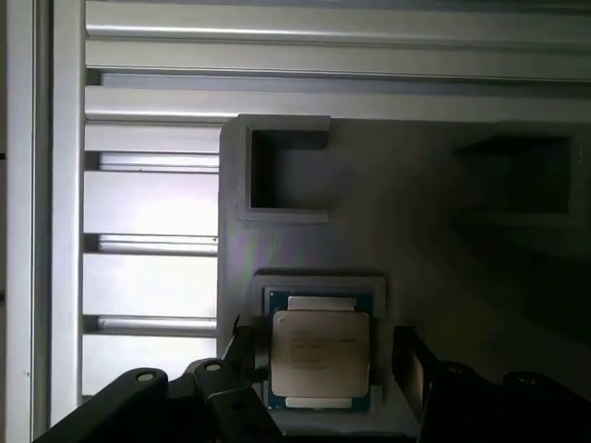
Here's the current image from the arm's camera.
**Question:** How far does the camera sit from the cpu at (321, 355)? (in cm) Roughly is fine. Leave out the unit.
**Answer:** 16

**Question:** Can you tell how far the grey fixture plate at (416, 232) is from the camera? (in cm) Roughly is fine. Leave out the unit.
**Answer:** 17

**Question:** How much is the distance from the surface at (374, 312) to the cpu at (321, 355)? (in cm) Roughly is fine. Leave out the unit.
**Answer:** 3

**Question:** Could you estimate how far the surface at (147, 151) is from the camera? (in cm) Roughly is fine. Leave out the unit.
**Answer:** 17

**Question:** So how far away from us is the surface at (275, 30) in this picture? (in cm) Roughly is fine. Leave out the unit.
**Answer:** 17

